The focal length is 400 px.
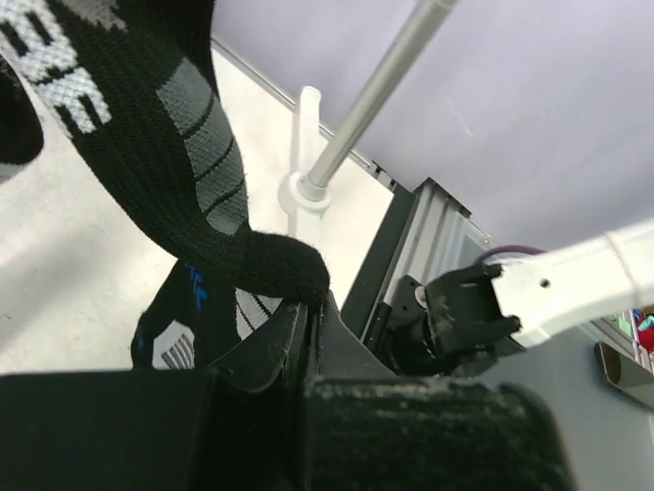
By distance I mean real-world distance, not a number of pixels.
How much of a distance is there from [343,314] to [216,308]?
0.29 metres

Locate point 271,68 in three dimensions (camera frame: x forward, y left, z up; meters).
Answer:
(0.594, 0.079, 0.270)

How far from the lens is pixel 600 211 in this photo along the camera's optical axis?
21.93 inches

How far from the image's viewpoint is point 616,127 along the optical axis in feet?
1.57

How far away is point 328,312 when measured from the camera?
0.11m

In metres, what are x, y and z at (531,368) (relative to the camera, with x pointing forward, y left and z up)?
(0.553, -0.288, -0.165)

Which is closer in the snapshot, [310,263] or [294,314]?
[294,314]

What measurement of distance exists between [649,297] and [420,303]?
23.7cm

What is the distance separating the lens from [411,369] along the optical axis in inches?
15.64

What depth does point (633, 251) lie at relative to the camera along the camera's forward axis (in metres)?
0.28

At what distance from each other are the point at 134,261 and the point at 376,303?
0.26 meters

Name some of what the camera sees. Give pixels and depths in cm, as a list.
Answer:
- black sock (154, 123): 10.5 cm

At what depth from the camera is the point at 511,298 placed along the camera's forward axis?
314 mm

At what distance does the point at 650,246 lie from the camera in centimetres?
27.3

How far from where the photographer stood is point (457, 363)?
1.119 feet

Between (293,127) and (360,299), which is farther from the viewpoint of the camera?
(293,127)

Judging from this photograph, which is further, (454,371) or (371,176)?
(371,176)

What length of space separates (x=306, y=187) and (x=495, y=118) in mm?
284
